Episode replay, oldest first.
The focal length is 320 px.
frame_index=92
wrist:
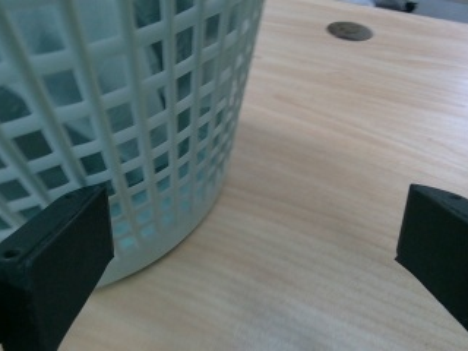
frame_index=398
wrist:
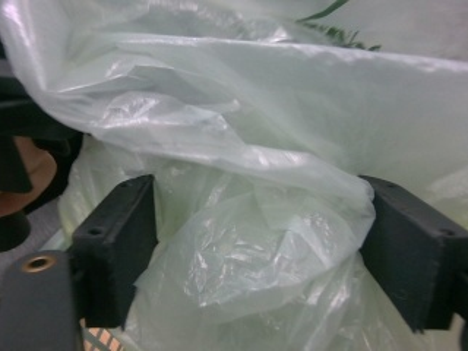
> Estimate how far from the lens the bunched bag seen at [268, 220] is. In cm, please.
About 8.5cm from the camera.
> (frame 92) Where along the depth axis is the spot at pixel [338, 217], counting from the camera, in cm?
18.5cm.
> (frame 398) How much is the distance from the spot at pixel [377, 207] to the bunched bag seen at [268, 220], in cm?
2.8cm
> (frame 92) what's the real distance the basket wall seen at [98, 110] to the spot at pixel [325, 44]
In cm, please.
Estimated: 30.2cm.
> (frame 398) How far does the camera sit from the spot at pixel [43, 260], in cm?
I'd estimate 6.1cm.
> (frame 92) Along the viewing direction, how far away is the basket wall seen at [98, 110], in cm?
About 7.6cm.
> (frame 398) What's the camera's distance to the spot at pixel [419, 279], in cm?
I'd say 6.9cm.
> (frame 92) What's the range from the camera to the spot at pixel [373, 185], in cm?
20.1cm from the camera.
